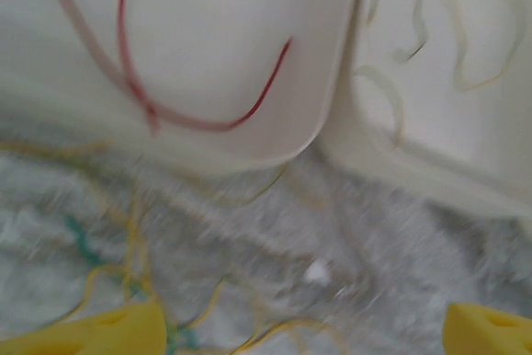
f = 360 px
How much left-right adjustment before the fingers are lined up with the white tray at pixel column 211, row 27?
left 2.6 inches
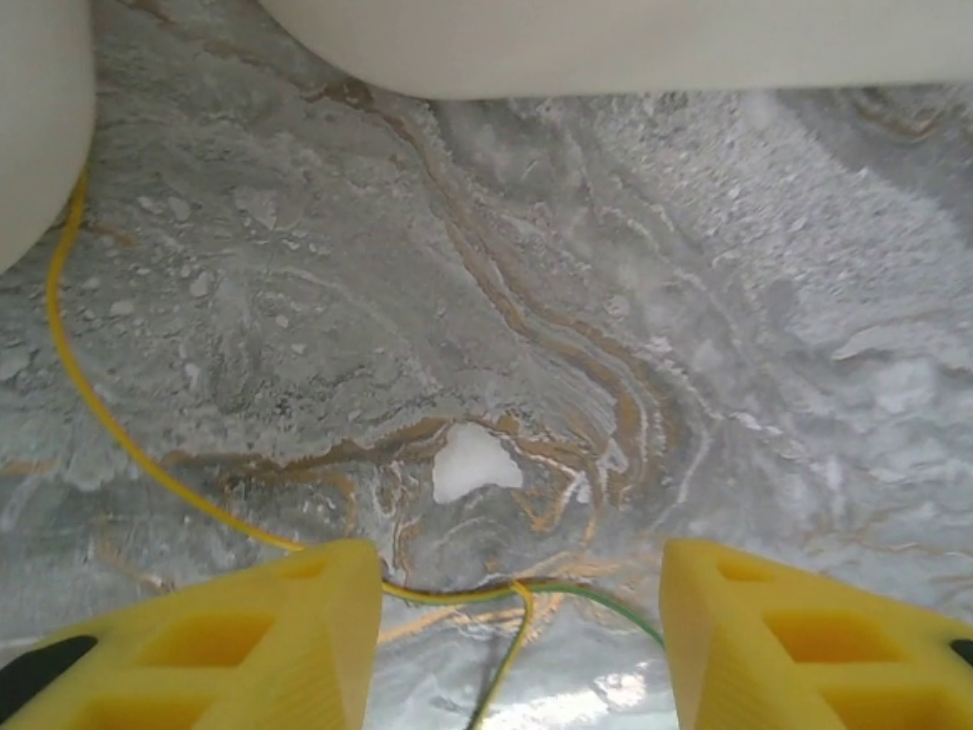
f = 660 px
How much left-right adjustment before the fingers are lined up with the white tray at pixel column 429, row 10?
left 0.6 inches
